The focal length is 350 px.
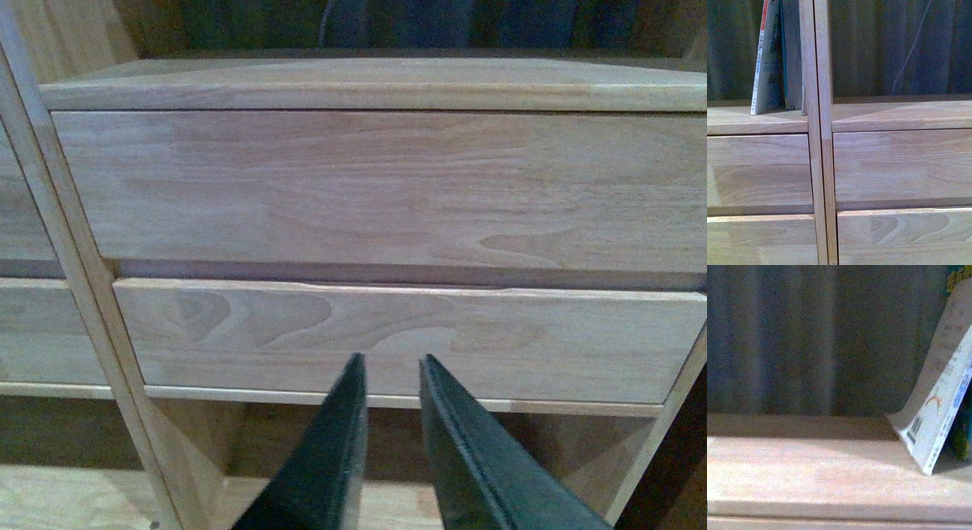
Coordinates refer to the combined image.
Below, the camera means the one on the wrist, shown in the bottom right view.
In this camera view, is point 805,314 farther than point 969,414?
Yes

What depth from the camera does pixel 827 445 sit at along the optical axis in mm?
467

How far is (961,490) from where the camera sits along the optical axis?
13.47 inches

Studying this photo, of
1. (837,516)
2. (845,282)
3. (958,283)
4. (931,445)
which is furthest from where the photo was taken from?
(845,282)

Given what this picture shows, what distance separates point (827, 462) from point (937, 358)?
0.602ft

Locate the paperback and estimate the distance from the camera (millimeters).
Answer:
(954, 380), 367 millimeters

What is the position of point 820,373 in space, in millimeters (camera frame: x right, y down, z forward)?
(-37, -46, 700)

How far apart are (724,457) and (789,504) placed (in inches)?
5.51

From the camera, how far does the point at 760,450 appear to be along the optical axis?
43.6 centimetres

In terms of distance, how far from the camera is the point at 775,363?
0.694 m

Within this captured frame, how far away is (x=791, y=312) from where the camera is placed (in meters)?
0.672

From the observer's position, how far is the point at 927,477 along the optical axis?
0.370m

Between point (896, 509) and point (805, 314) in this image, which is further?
point (805, 314)

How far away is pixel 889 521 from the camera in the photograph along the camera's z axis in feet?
1.033

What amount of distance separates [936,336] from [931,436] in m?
0.148

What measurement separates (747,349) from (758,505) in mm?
439

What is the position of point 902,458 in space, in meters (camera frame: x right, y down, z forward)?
(0.075, 0.074, 0.424)

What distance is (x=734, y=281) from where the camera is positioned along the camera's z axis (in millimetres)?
658
